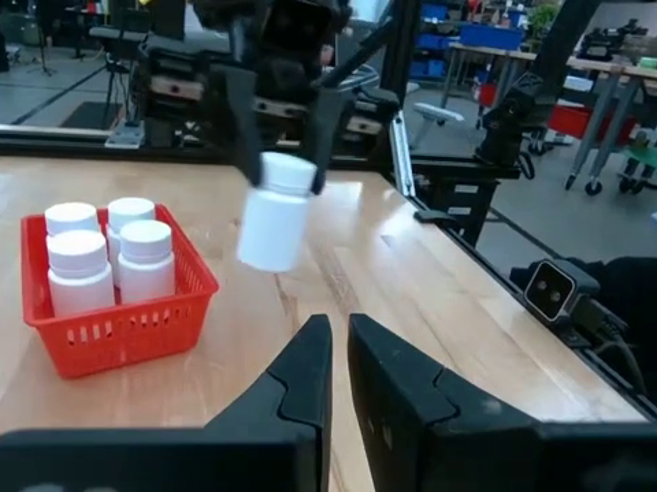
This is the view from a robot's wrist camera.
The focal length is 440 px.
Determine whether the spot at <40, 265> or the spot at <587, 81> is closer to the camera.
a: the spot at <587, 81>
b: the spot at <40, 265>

b

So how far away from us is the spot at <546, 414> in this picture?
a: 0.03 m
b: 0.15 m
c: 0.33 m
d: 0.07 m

c

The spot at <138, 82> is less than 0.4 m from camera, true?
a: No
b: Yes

b

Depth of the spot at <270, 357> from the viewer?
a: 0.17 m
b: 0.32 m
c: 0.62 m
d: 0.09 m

b

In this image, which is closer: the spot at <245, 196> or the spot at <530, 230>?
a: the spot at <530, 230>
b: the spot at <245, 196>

b

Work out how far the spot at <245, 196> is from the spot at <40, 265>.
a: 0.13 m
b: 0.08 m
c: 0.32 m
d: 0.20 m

c

